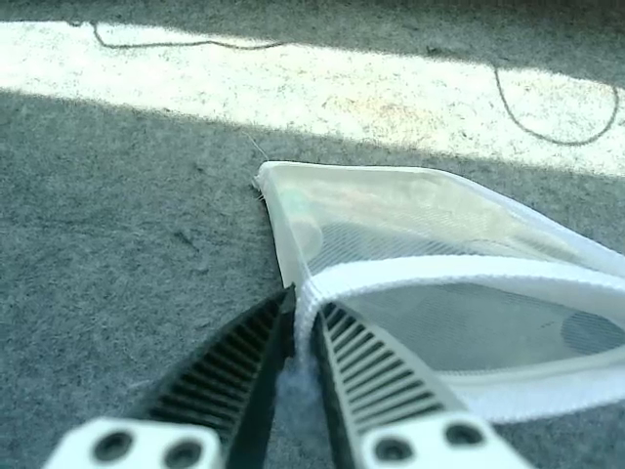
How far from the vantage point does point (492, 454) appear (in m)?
0.07

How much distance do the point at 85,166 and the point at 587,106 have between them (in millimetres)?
378

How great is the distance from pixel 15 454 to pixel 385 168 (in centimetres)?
29.4

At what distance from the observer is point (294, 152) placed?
1.050ft

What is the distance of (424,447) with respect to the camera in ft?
0.24

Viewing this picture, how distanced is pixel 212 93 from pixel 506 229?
0.750 feet

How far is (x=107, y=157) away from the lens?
1.019ft

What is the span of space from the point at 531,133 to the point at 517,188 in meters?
0.05

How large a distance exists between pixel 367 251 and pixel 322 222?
0.03m

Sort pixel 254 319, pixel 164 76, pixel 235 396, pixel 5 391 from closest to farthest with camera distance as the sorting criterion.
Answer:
pixel 235 396 < pixel 254 319 < pixel 5 391 < pixel 164 76

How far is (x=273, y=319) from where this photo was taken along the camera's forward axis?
122 millimetres

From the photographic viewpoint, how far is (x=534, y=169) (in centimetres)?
32.7

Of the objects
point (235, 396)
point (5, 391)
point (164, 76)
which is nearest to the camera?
point (235, 396)

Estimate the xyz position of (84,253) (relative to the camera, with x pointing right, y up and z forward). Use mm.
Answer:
(-150, -13, 291)

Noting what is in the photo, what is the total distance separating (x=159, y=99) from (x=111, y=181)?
71 millimetres

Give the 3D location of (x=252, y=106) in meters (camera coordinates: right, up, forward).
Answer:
(-0.045, 0.095, 0.328)

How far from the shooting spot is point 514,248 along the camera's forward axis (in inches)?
11.03

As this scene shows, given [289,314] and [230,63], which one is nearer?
[289,314]

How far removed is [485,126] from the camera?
13.19 inches

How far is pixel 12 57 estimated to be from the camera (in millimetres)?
328

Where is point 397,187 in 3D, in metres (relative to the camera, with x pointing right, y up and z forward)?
(0.057, 0.032, 0.297)

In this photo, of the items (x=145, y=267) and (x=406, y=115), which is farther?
(x=406, y=115)

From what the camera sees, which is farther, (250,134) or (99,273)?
(250,134)
